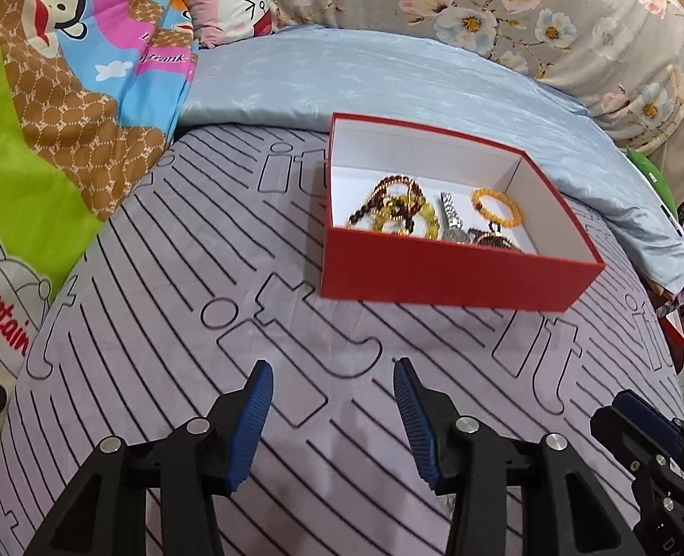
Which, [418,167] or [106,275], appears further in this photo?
[418,167]

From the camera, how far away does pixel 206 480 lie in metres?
0.059

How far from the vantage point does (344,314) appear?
211 mm

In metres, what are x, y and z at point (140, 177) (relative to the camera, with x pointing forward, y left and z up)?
(0.312, 0.246, 0.126)

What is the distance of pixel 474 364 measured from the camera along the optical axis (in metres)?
0.197

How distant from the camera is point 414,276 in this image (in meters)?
0.197

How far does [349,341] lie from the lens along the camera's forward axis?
0.199 meters

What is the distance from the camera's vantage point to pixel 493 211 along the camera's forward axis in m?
0.315

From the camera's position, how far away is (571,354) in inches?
8.19

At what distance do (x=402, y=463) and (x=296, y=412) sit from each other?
68 mm

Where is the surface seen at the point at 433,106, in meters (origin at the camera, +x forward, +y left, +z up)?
(0.422, -0.145, 0.268)

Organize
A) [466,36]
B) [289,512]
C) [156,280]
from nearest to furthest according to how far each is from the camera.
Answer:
[289,512], [156,280], [466,36]

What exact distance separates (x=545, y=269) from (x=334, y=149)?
234 mm

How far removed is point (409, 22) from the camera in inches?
31.13

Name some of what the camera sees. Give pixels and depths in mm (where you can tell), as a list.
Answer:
- red box (454, 272): 193 mm
- lilac striped bedspread (230, 270): 222 mm
- yellow bead bracelet (497, 206)
- silver watch band (454, 219)
- light blue quilt (383, 82): 472 mm
- cartoon monkey blanket (27, 107)

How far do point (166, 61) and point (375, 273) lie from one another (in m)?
0.526

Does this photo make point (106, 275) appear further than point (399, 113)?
No

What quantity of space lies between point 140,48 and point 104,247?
39.4 cm
